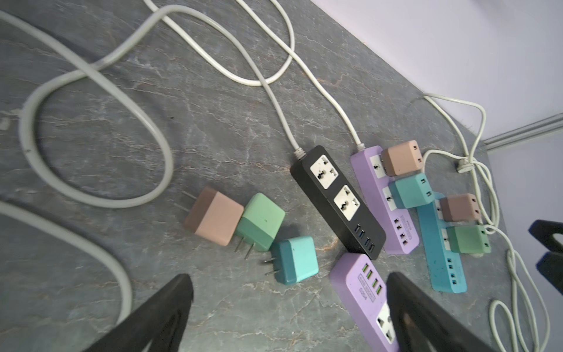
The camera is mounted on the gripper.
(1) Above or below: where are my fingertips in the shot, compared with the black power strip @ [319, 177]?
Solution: The fingertips appear below the black power strip @ [319, 177] in the shot.
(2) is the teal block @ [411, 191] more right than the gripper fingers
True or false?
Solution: True
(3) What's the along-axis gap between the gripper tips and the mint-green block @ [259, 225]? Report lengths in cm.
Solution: 10.1 centimetres ahead.
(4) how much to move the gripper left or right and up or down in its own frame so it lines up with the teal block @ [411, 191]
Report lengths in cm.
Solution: The sideways and vertical offset from the gripper's axis to the teal block @ [411, 191] is 18.5 centimetres to the right and 6.3 centimetres down.
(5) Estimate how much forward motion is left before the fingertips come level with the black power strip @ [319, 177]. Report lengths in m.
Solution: 0.168 metres from the fingertips.
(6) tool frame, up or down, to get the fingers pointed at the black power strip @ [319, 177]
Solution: For pointing at the black power strip @ [319, 177], the required vertical shift in the end effector's frame is down.
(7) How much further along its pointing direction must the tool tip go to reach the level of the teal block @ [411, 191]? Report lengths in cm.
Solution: Estimated 18.0 centimetres.
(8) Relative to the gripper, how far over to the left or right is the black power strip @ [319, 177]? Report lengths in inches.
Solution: Roughly 1.9 inches to the right for the black power strip @ [319, 177].
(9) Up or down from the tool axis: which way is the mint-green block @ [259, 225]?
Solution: For pointing at the mint-green block @ [259, 225], the required vertical shift in the gripper's frame is down.
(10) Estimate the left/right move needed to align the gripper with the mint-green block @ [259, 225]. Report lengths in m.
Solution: That's 0.025 metres to the left.
